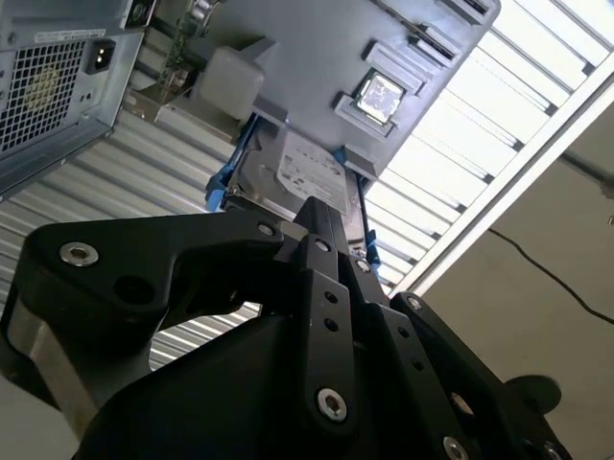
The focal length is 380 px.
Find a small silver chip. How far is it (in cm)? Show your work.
Position in the image: (380, 96)
Opposite edges: (363, 87), (396, 109)
Span in the image = sqrt((396 - 363)^2 + (109 - 87)^2) = 40 px
Physical span: about 3.5 cm
Depth = focal length * physical span / span in the image = 380 * 3.5 / 40 = 33.2 cm
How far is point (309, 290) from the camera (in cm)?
8.9
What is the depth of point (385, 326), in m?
0.090
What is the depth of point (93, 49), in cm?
27.1
